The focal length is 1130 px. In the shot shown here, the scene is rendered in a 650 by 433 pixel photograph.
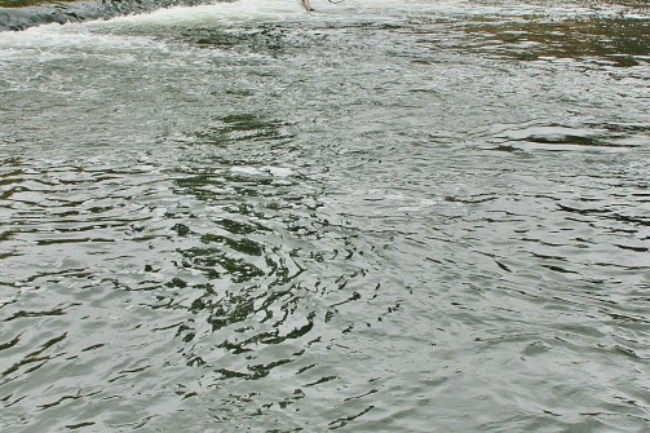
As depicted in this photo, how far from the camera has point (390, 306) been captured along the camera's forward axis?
609 centimetres

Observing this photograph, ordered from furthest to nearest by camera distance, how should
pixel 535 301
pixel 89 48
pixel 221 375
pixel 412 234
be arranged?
pixel 89 48, pixel 412 234, pixel 535 301, pixel 221 375

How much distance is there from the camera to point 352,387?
5098mm

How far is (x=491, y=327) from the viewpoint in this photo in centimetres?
581

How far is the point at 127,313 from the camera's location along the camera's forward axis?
19.5ft

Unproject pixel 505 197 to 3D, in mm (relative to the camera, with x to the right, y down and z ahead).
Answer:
(1319, -142, 8203)

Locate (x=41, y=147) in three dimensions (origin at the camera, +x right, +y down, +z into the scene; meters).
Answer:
(-2.36, -0.57, 9.51)

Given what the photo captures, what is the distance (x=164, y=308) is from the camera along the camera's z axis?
19.7 ft

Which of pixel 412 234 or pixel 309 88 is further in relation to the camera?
pixel 309 88

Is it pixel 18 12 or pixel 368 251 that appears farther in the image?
pixel 18 12

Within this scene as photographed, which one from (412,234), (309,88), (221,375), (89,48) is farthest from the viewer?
(89,48)

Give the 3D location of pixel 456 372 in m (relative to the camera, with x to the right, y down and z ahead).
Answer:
(0.62, 0.73, 5.27)

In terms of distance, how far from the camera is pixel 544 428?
4.75 meters

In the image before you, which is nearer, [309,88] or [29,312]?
[29,312]

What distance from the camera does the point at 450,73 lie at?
13.7m

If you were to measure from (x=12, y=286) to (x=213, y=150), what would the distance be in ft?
11.3

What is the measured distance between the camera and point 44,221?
24.5 ft

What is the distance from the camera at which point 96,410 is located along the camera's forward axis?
4868 mm

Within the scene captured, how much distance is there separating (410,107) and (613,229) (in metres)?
4.30

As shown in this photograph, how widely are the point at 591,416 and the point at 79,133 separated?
6362 millimetres

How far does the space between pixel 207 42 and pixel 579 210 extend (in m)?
9.18

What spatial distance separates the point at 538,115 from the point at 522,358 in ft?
20.1

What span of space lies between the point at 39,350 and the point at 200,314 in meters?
0.86
